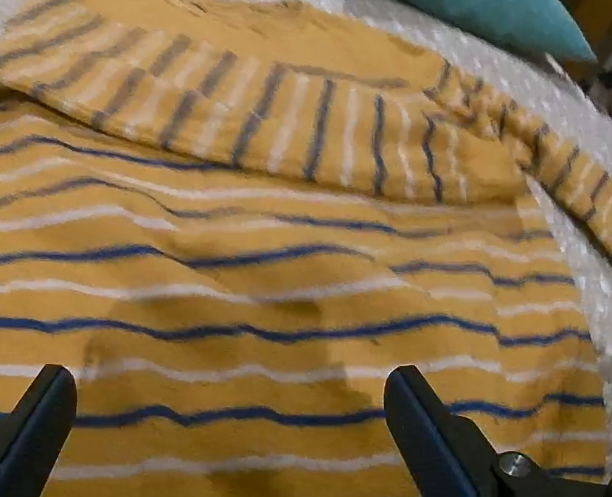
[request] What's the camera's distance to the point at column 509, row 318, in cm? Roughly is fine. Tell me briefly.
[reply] The camera is separated from the point at column 509, row 318 by 24 centimetres.
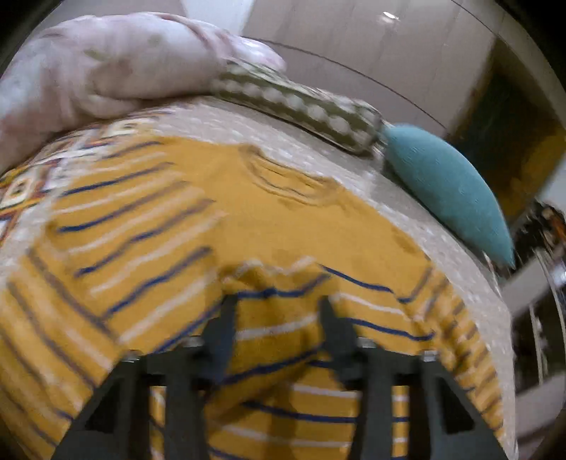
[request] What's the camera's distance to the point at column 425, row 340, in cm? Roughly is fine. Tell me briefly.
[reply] The camera is separated from the point at column 425, row 340 by 16 centimetres.
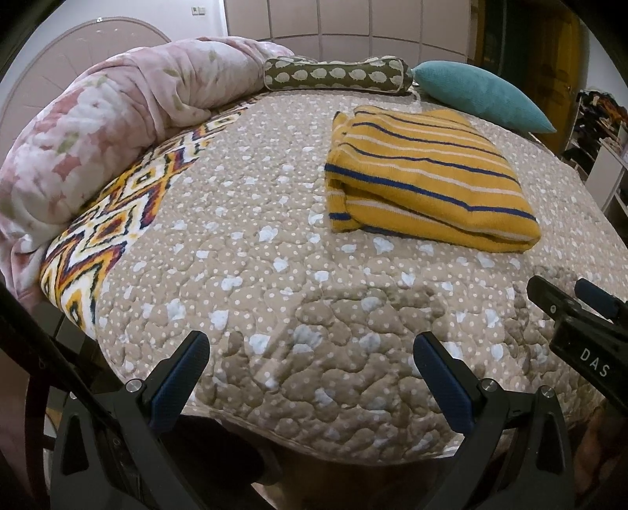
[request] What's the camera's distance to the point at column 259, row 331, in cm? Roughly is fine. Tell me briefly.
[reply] The camera is separated from the point at column 259, row 331 by 14 centimetres.
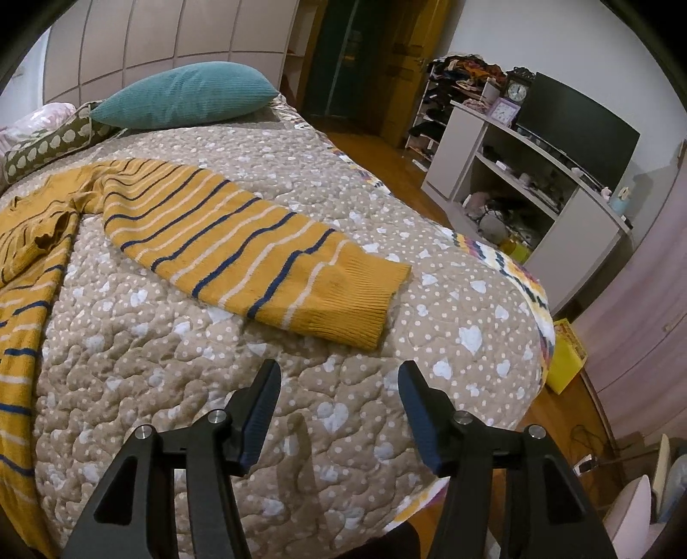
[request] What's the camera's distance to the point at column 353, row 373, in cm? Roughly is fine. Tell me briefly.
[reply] The camera is separated from the point at column 353, row 373 by 15 centimetres.
